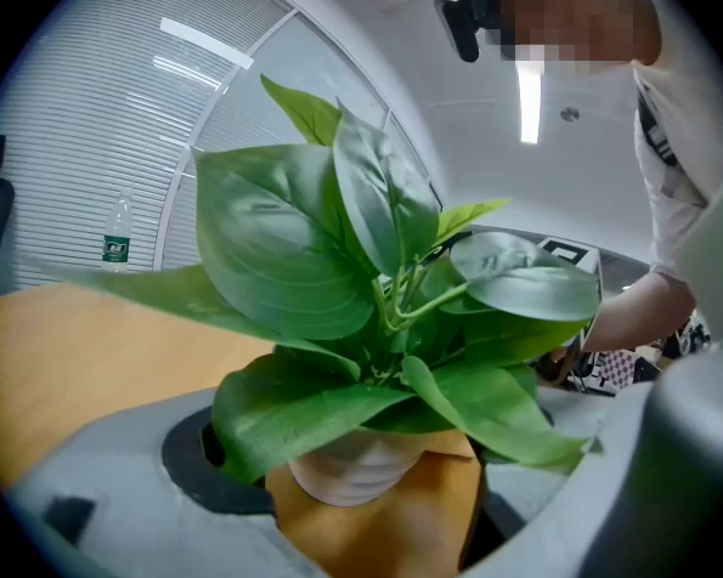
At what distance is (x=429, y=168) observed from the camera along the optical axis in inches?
85.17

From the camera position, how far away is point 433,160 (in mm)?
2209

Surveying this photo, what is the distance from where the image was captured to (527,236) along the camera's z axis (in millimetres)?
2195

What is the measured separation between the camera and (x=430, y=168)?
219.2 centimetres

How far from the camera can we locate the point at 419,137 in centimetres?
181.8

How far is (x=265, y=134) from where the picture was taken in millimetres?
672
